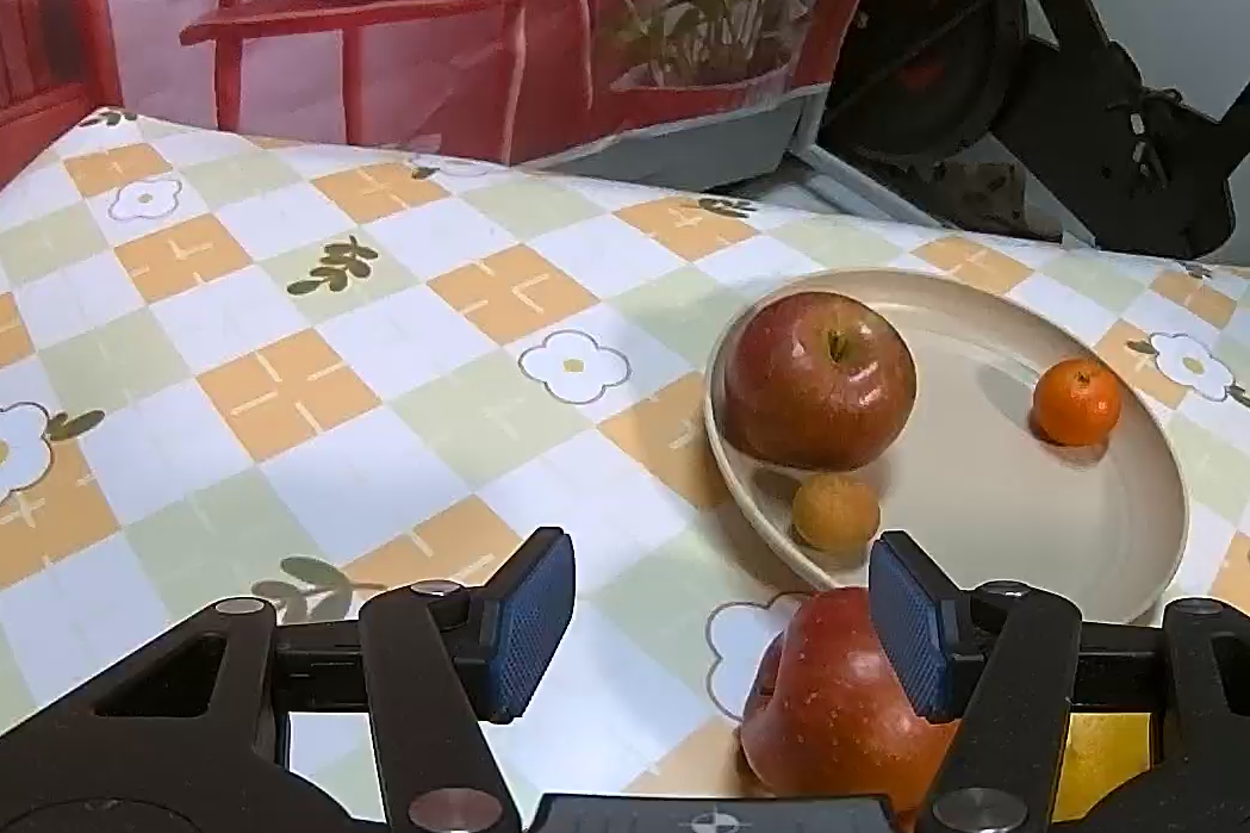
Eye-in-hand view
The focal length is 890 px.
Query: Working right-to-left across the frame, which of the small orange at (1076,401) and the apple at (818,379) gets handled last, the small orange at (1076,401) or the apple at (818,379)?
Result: The apple.
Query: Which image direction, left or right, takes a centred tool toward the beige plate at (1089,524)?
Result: Right.
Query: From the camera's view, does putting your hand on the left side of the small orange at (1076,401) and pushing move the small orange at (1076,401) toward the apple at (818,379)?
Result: No.
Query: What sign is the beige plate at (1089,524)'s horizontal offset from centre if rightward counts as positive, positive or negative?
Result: Positive.
